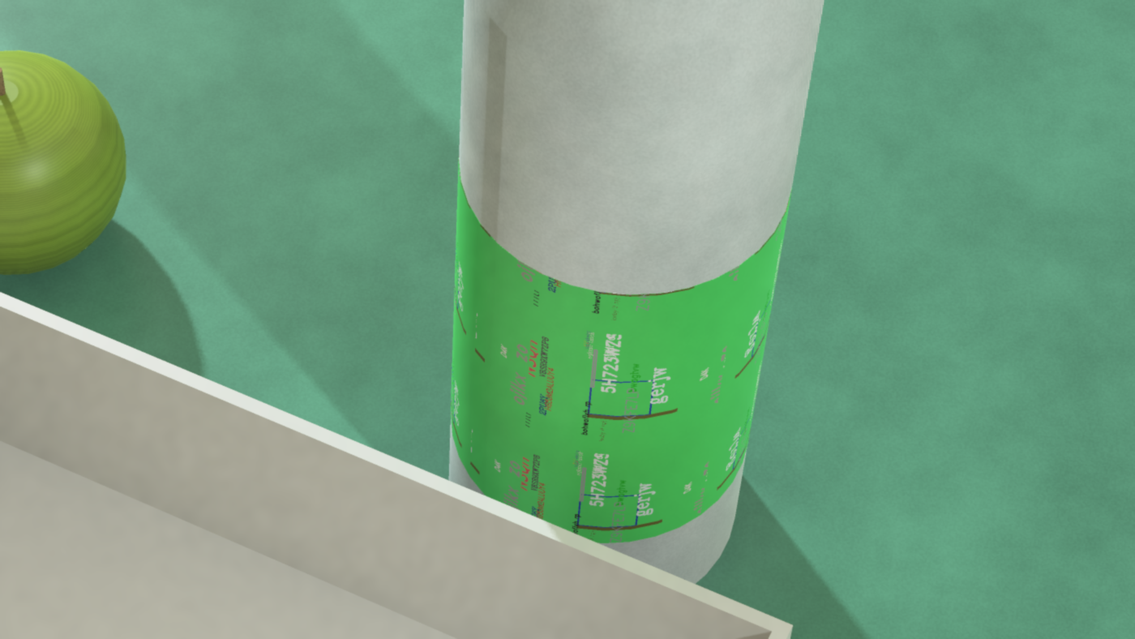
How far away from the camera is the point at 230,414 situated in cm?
81.3

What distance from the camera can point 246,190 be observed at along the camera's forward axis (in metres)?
0.953

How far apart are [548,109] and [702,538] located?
0.199 metres

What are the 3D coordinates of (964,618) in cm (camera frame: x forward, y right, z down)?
(86.6, 11.8, 8.9)

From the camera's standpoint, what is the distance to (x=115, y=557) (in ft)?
2.823

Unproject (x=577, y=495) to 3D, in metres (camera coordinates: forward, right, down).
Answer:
(0.810, 0.003, 0.049)

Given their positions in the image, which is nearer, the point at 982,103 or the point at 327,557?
the point at 327,557

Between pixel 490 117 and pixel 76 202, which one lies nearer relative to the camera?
pixel 490 117

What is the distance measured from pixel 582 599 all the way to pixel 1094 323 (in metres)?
0.227

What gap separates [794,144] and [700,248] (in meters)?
0.036

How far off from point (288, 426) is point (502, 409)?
60 mm

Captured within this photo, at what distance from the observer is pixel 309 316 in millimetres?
923

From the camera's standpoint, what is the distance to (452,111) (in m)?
0.979

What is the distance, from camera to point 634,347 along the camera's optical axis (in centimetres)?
75.5

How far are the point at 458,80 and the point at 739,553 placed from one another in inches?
8.21

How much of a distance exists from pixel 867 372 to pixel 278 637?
209 millimetres

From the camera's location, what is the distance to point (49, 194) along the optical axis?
884mm

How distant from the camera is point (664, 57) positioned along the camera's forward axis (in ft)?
2.207

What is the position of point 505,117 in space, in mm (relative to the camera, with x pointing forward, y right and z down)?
(706, -15, -49)

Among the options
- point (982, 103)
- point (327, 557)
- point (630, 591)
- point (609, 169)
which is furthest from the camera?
point (982, 103)

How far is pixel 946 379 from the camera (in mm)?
920

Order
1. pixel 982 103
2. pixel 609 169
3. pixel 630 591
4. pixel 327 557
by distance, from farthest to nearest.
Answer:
pixel 982 103
pixel 327 557
pixel 630 591
pixel 609 169

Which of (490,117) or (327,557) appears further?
(327,557)
